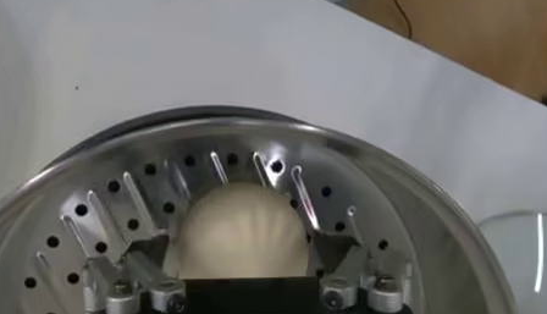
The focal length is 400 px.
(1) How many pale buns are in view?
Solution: Just one.
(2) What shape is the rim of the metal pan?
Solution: The rim of the metal pan is round.
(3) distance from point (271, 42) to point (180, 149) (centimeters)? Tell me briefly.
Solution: They're about 19.1 centimeters apart.
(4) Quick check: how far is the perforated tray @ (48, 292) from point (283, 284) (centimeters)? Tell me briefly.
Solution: About 15.4 centimeters, straight-line.
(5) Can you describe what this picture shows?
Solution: A gripper reaches over a shiny metal steamer with a perforated surface on a white table, with a pale, rounded item between its fingers.
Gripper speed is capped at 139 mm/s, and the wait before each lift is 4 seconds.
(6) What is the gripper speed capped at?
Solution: The gripper speed is capped at 139 mm/s.
